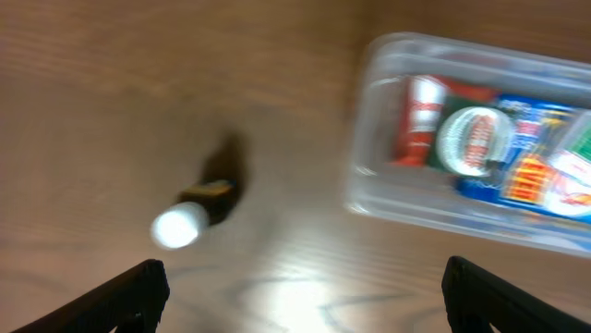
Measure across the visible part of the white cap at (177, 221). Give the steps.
True span ≈ 3.1 cm
Edges: (168, 209), (192, 243)
Span in pixels = sqrt((192 - 168)^2 + (243 - 209)^2) = 42 px
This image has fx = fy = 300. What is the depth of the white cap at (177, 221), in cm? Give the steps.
Distance = focal length * true span / span in pixels = 300 * 3.1 / 42 = 22.1 cm
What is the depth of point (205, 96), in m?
0.317
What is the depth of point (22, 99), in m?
0.326
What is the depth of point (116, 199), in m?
0.338
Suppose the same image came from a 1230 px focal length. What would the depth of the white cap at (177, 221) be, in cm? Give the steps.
Distance = focal length * true span / span in pixels = 1230 * 3.1 / 42 = 90.8 cm
